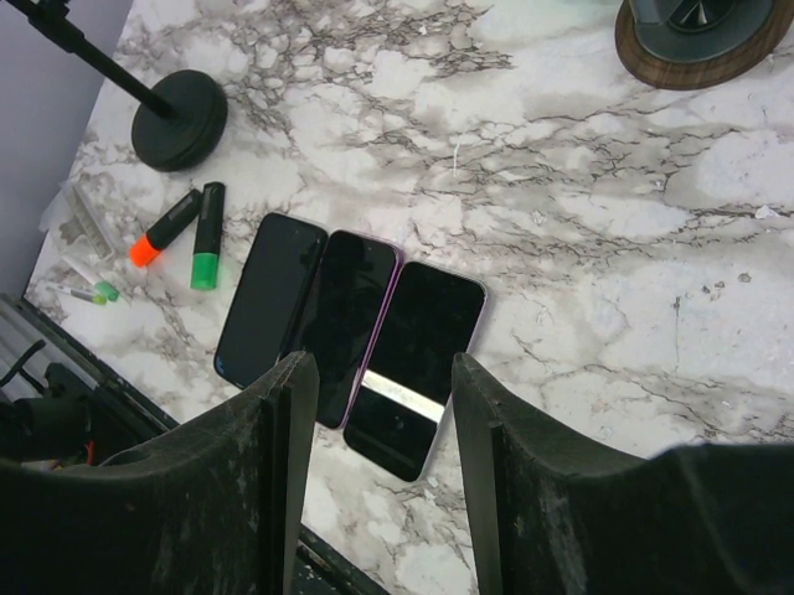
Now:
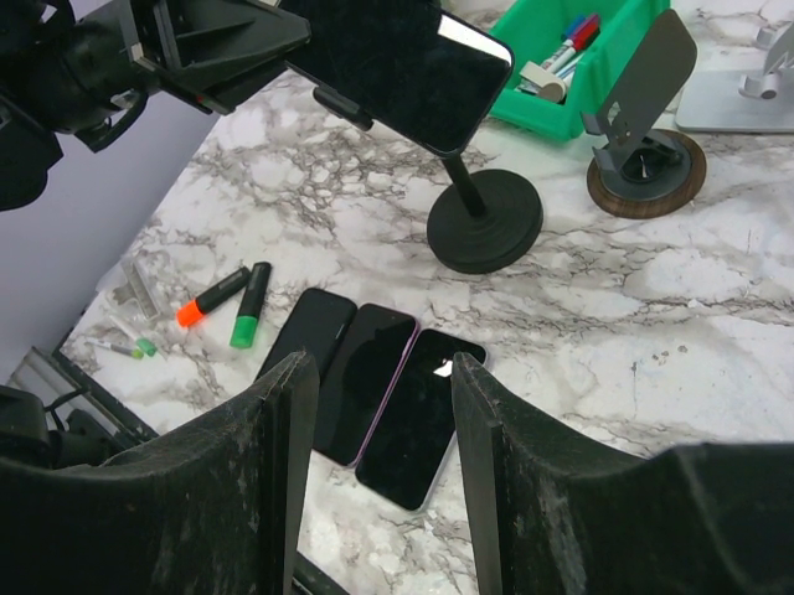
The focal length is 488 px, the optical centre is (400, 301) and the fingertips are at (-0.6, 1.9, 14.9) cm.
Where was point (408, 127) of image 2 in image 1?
out of view
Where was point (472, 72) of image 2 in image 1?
out of view
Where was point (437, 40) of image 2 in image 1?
out of view
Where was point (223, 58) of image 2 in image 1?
out of view
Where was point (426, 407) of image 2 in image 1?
[416, 360]
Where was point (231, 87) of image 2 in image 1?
out of view
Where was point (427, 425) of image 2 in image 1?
[419, 383]
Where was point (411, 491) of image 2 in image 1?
[407, 458]
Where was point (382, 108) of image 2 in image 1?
out of view
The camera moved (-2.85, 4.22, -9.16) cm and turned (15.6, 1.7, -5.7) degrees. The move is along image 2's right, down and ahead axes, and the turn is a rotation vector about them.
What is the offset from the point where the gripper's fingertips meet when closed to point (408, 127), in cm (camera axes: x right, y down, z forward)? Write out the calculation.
In image 1: out of view, so can't triangulate
Depth by eye ≈ 28.0 cm
Right of the camera = (x - centre x) * depth / focal length = (408 - 400) * 28.0 / 488 = 0.5 cm
Down from the camera = (y - centre y) * depth / focal length = (127 - 301) * 28.0 / 488 = -10.0 cm
Offset = (right, down, depth) - fingertips = (0.5, -10.0, 28.0) - (-0.6, 1.9, 14.9) = (1.1, -11.9, 13.1) cm
If I closed now, would that point be between the fingertips? no
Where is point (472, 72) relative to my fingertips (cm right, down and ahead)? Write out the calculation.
In image 1: out of view, so can't triangulate
Depth by eye ≈ 26.8 cm
Right of the camera = (x - centre x) * depth / focal length = (472 - 400) * 26.8 / 488 = 4.0 cm
Down from the camera = (y - centre y) * depth / focal length = (72 - 301) * 26.8 / 488 = -12.6 cm
Offset = (right, down, depth) - fingertips = (4.0, -12.6, 26.8) - (-0.6, 1.9, 14.9) = (4.6, -14.5, 11.9) cm
If I closed now, would that point be between the fingertips? no
